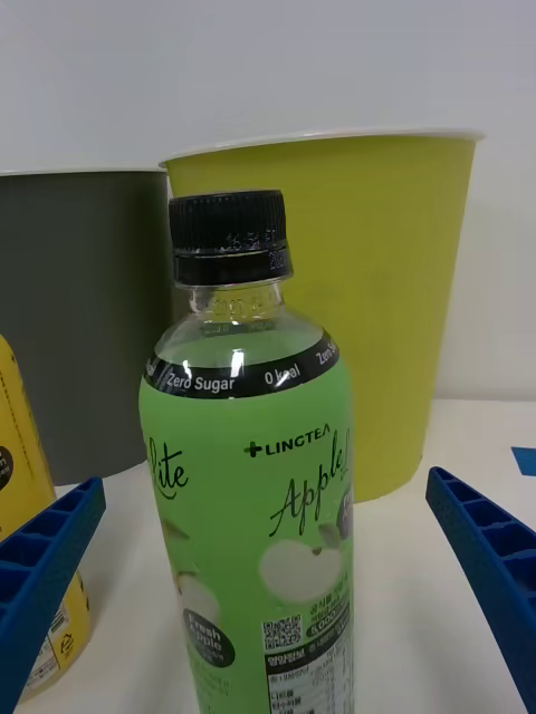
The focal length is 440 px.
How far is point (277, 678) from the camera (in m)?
0.133
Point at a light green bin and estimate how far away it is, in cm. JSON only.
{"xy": [379, 290], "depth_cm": 23.8}
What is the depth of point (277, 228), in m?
0.109
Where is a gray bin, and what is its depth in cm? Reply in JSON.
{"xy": [78, 322], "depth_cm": 30.1}
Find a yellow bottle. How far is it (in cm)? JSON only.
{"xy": [17, 491], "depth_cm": 17.3}
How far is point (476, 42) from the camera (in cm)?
31.6
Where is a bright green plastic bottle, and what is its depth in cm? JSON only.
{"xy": [248, 524], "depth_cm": 11.1}
